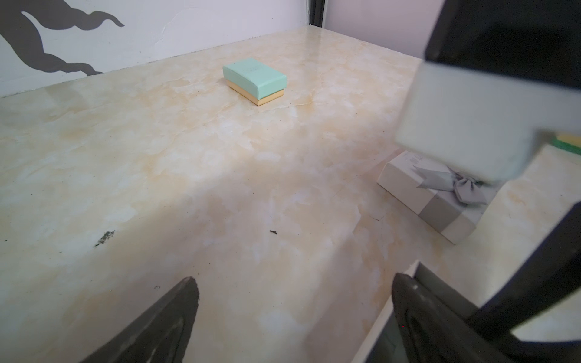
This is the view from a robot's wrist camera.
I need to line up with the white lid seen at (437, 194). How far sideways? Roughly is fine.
0.11 meters right
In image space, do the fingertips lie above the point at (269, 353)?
yes
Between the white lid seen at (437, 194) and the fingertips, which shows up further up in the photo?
the white lid seen at (437, 194)
